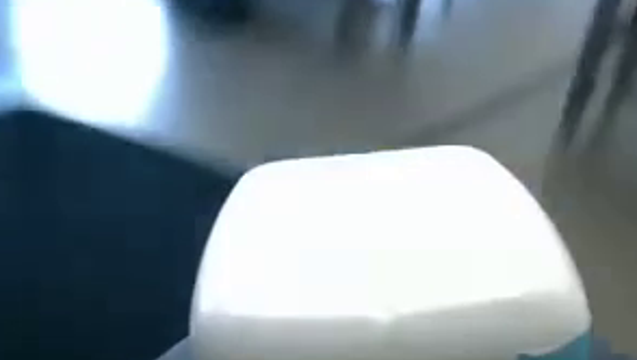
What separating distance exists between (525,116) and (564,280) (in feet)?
9.72

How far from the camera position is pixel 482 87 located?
120.10 inches

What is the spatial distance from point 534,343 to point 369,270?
0.054ft

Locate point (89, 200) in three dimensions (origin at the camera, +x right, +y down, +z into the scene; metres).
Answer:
(-0.138, 0.013, 0.428)

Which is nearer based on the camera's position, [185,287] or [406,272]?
[406,272]

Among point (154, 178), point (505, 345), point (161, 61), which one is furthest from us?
point (161, 61)

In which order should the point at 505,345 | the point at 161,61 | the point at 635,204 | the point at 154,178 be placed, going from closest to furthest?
the point at 505,345
the point at 154,178
the point at 635,204
the point at 161,61

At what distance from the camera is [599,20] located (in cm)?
259.6

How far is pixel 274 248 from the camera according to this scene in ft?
0.24

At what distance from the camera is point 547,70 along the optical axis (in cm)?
328.9

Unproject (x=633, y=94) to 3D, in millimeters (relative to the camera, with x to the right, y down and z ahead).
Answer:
(1226, -331, 2737)

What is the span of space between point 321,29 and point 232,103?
34.70 inches

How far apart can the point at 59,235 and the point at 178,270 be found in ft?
0.30

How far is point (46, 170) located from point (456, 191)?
399mm

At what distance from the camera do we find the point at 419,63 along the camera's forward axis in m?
3.21

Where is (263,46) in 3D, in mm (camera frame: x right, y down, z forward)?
(-245, -591, 3205)

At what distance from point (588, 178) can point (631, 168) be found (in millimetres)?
222

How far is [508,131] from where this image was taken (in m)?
2.78

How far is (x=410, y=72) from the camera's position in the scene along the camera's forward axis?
3113 millimetres

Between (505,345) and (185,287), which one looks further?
(185,287)

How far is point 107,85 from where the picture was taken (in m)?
2.74

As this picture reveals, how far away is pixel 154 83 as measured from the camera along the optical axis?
2796mm
